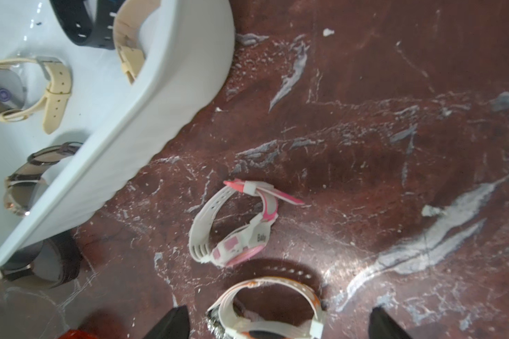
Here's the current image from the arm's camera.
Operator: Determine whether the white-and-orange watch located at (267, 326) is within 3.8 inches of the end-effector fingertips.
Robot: yes
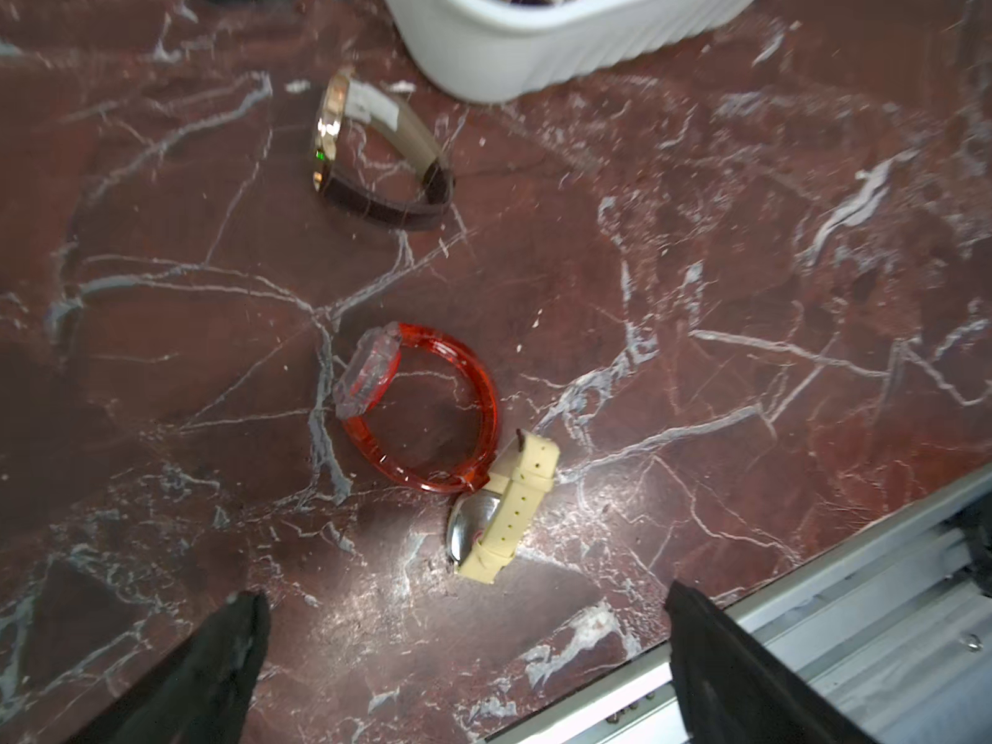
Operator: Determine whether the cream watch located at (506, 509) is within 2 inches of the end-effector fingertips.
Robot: no
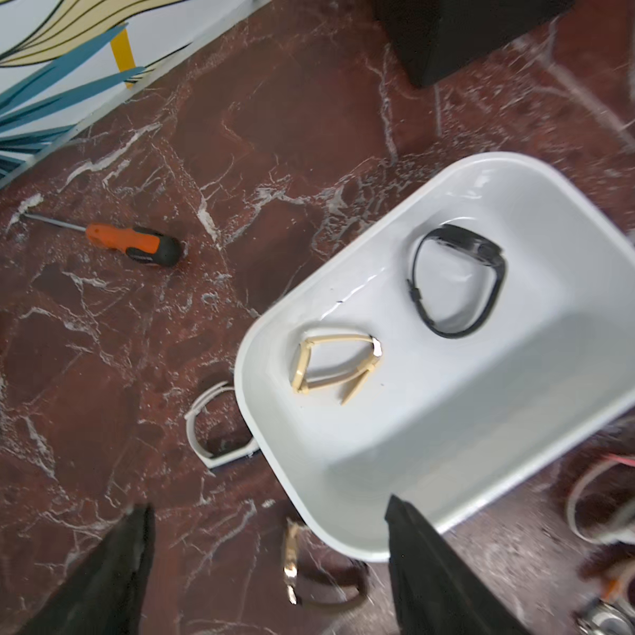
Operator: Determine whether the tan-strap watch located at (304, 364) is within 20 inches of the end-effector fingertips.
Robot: yes
